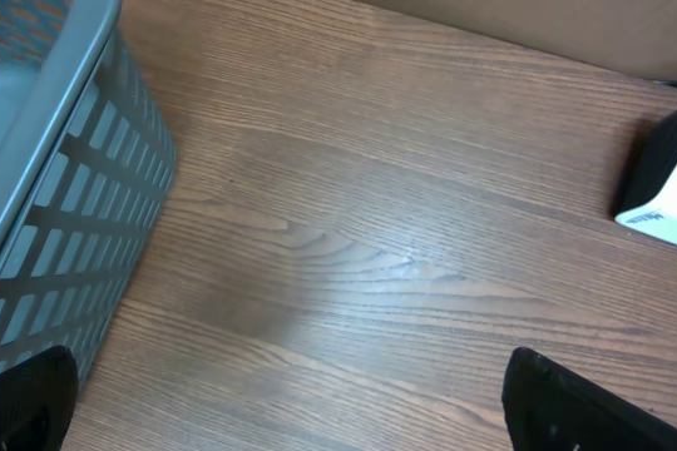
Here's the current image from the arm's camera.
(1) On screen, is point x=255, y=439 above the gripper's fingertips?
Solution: no
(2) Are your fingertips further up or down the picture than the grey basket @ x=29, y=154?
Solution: down
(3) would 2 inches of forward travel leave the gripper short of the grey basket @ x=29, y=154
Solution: yes
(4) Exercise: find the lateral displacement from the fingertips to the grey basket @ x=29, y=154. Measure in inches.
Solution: left 3.7 inches
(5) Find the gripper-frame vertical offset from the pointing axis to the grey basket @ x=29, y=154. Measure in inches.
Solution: up 1.2 inches
